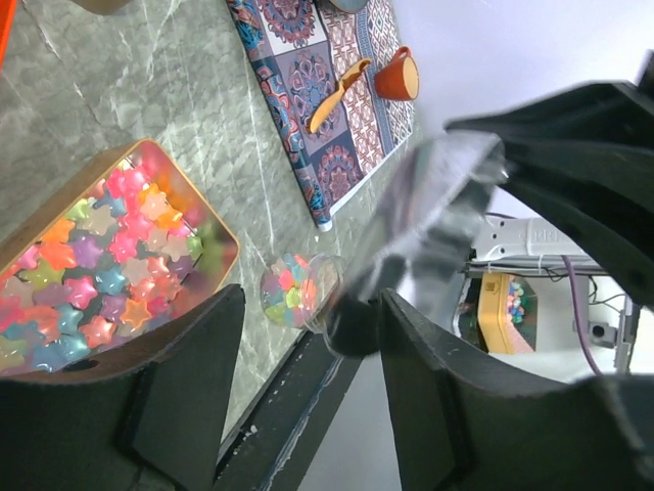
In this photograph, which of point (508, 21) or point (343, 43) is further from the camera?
point (508, 21)

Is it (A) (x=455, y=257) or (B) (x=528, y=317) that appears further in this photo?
(B) (x=528, y=317)

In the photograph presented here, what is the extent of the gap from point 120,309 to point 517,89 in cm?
73.7

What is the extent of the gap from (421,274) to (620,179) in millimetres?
85

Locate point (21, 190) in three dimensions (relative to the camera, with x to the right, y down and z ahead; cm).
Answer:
(-18.6, -3.5, 24.3)

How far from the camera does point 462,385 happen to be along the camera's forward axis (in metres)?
0.062

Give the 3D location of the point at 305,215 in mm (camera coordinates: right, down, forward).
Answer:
(-24, -39, 478)

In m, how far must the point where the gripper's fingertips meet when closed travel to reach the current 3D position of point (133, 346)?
0.072

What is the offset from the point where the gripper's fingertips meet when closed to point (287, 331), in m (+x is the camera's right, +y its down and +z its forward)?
(-0.037, 0.077, 0.304)

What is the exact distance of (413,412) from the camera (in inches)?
3.54

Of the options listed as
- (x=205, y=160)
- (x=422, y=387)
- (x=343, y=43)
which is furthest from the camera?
(x=343, y=43)

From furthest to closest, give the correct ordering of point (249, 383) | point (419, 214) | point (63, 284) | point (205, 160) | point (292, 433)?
point (292, 433) > point (249, 383) > point (205, 160) > point (63, 284) > point (419, 214)

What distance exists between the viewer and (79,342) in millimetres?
267

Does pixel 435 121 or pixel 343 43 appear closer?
pixel 343 43

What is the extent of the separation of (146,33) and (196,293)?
208 millimetres

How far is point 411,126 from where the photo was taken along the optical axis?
2.455 feet

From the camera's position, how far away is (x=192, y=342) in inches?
3.66

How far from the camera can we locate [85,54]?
0.894 ft

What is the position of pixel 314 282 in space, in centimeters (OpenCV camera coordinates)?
(-1.2, 3.7, 43.4)

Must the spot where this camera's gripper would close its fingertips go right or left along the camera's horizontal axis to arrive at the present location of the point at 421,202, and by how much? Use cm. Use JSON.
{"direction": "right", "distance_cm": 4.5}

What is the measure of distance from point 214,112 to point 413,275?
0.908 feet

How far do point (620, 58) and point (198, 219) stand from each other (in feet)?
2.297

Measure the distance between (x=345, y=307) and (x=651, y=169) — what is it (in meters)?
0.124

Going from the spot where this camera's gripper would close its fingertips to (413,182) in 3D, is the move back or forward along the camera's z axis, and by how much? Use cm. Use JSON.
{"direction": "forward", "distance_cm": 2.4}

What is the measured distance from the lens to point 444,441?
67 millimetres

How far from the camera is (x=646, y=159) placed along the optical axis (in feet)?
0.474

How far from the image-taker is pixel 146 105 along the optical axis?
310 mm
